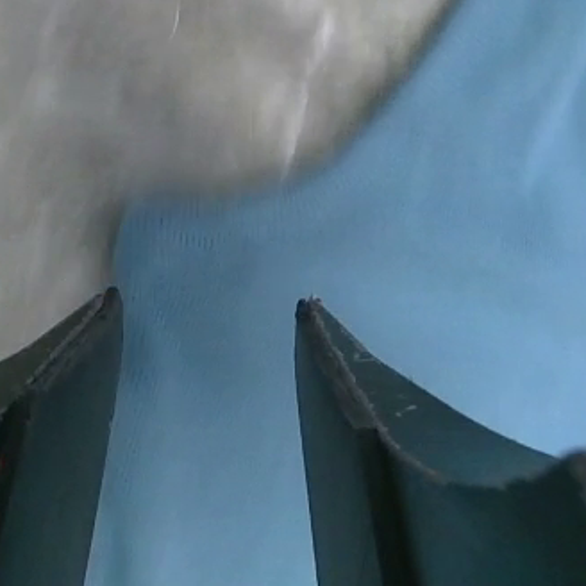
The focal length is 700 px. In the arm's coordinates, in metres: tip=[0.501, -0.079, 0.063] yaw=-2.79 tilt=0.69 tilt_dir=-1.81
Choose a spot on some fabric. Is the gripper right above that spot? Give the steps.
Fabric: at (529, 234)
Where the gripper would land: (146, 249)
Error right in the picture ≈ 0.129 m
Error up in the picture ≈ -0.010 m (measured parallel to the ground, though from here the point appears above the landing spot)
Picture right, in the arm's axes = (cos(yaw), sin(yaw)) = (cos(-2.79), sin(-2.79)) = (-0.939, -0.344)
Picture up, in the arm's axes = (-sin(yaw), cos(yaw)) = (0.344, -0.939)
Move = error right * picture right + error up * picture up = 0.129 * (-0.939, -0.344) + (-0.010) * (0.344, -0.939) = (-0.125, -0.035) m
New position = tip + move = (0.501, -0.079) + (-0.125, -0.035) = (0.376, -0.114) m
Length of the move = sqrt((-0.125)^2 + (-0.035)^2) = 0.130 m
Lined up (within 0.02 m)? 0.130 >= 0.02, so no
